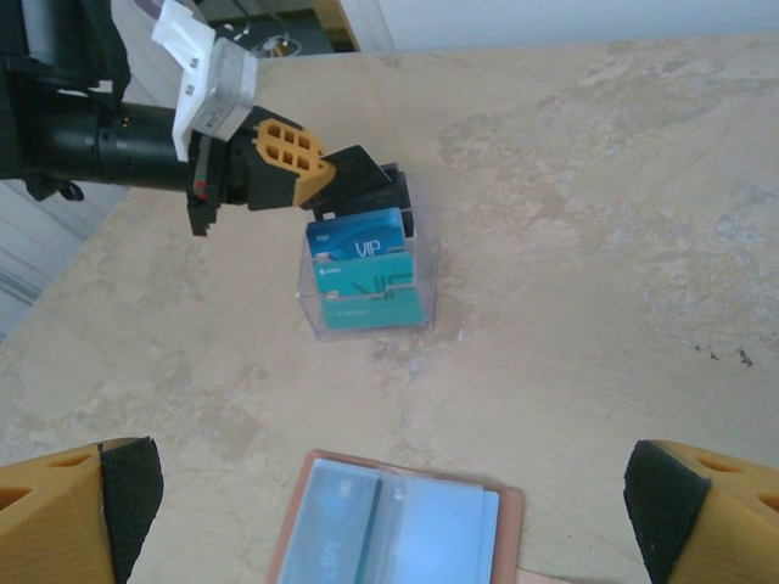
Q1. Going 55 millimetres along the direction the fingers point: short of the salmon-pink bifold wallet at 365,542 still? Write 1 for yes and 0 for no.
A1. 1

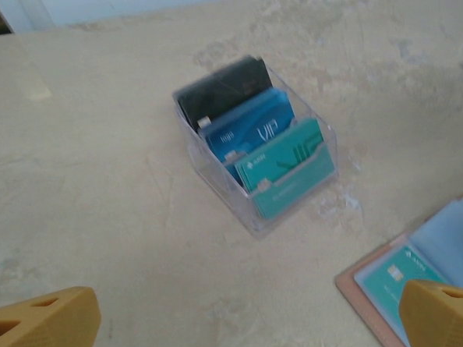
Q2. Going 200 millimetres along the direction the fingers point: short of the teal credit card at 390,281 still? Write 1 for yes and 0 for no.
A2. 0

